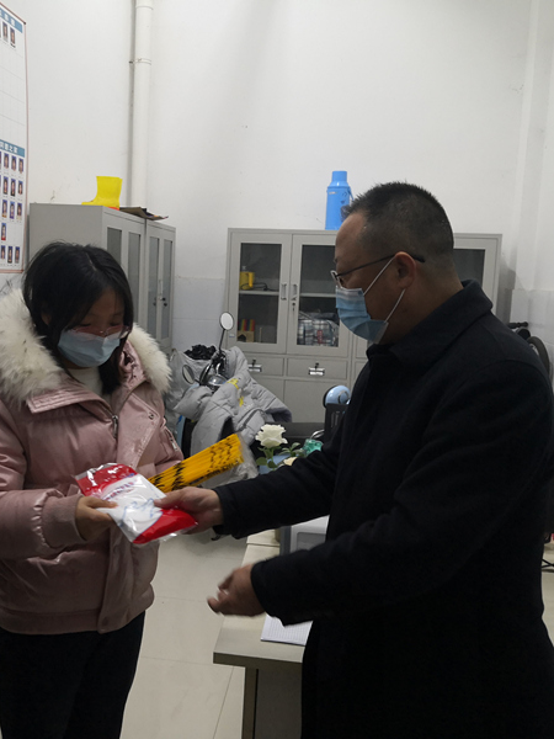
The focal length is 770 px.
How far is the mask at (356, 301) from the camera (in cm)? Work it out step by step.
Endpoints: (340, 322), (404, 290)
Real span ≈ 11.5 cm
Span in the image = √((404 − 340)² + (322 − 290)²) = 72 px
Depth = focal length × real span / span in the image = 770 × 11.5 / 72 = 123.0 cm
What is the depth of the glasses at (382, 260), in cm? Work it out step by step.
Endpoints: (334, 280), (422, 256)
Real span ≈ 15.2 cm
Span in the image = √((422 − 334)² + (280 − 256)²) = 91 px
Depth = focal length × real span / span in the image = 770 × 15.2 / 91 = 128.6 cm
